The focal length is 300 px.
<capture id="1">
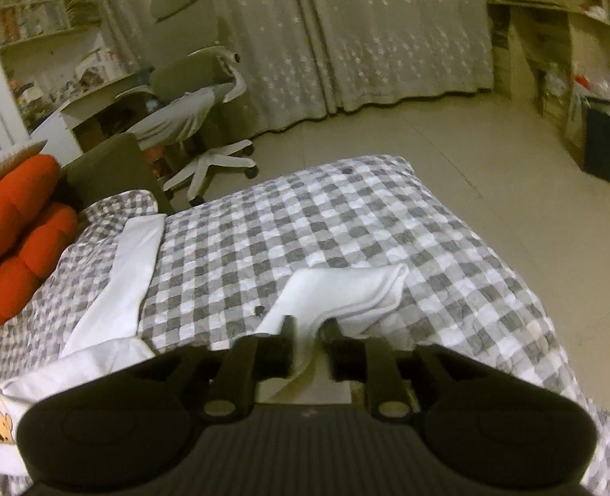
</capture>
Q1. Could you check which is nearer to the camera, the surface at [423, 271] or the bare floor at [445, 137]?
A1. The surface at [423, 271].

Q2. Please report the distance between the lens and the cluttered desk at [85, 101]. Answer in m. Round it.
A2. 0.88 metres.

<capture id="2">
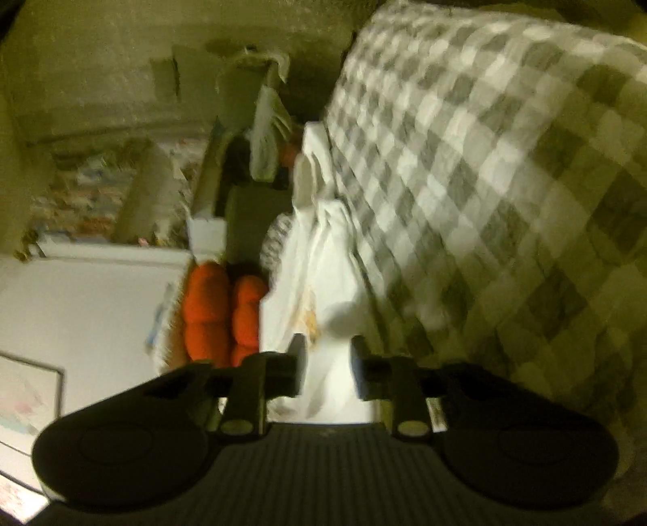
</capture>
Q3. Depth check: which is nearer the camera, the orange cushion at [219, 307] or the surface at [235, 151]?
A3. The orange cushion at [219, 307].

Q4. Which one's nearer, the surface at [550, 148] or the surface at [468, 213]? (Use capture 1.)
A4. The surface at [468, 213].

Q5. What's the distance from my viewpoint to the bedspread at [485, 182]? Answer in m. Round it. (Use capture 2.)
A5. 0.10 metres.

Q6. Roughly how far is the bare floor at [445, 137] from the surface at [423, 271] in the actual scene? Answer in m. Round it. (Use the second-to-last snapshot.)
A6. 1.25 metres.

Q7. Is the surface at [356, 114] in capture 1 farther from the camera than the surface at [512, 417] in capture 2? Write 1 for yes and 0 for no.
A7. 1

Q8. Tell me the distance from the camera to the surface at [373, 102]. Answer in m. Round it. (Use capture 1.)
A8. 1.60 metres.

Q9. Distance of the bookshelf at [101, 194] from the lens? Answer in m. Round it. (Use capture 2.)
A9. 1.44 metres.

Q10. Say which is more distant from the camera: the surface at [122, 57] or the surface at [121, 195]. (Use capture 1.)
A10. The surface at [122, 57].

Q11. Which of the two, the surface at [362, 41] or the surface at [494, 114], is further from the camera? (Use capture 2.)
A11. The surface at [362, 41].

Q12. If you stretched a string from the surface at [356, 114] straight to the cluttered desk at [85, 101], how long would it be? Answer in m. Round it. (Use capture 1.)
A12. 1.45 metres.

